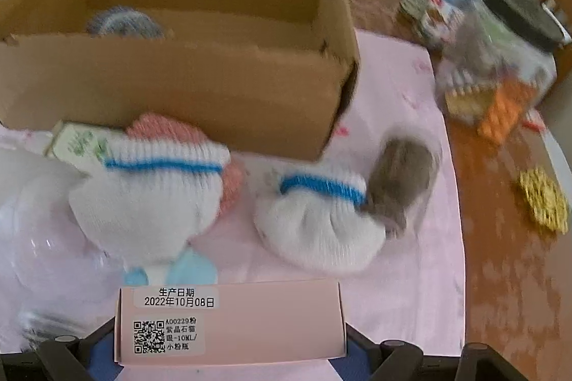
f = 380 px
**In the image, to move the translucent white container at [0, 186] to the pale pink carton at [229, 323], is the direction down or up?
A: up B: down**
B

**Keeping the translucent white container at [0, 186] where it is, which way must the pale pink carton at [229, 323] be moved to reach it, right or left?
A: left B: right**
A

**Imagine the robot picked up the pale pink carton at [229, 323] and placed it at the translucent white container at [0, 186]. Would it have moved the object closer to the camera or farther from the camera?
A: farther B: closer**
A

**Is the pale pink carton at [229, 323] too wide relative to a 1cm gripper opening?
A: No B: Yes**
B

